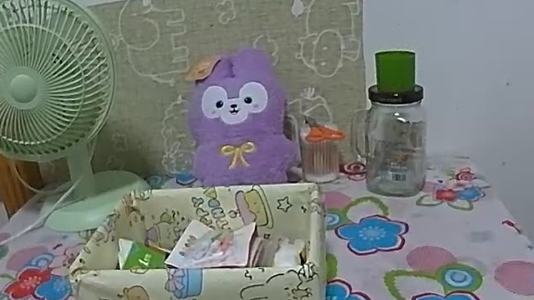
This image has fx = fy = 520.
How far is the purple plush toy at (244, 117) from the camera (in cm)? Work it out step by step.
Actual span: about 13.6 cm
Edge pixels: (188, 123), (284, 113)
Apparent span = sqrt((284 - 188)^2 + (123 - 113)^2) = 97 px
Depth = focal length * actual span / apparent span = 520 * 13.6 / 97 = 72.9 cm
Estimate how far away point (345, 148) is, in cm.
79.5
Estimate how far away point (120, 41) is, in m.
0.73
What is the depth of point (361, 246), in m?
0.58
